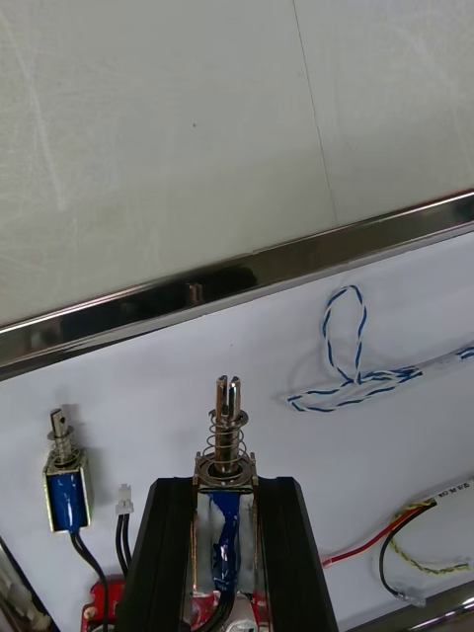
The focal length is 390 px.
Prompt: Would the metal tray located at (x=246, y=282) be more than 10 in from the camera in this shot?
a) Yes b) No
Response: b) No

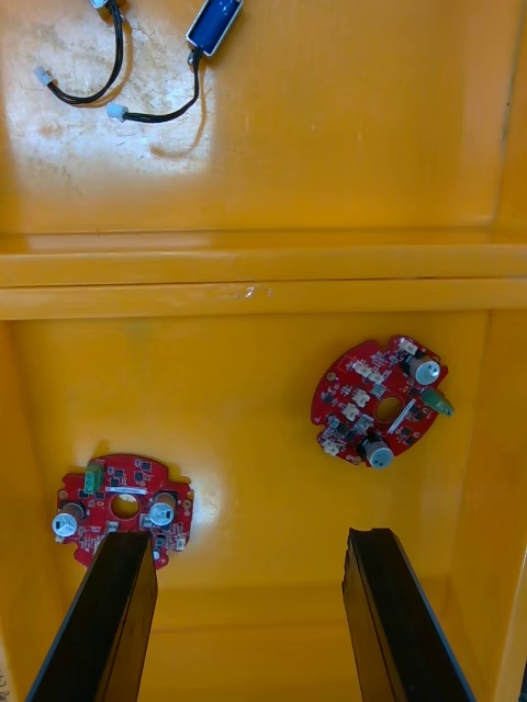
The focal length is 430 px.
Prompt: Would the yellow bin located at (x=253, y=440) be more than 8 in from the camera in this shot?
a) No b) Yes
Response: b) Yes

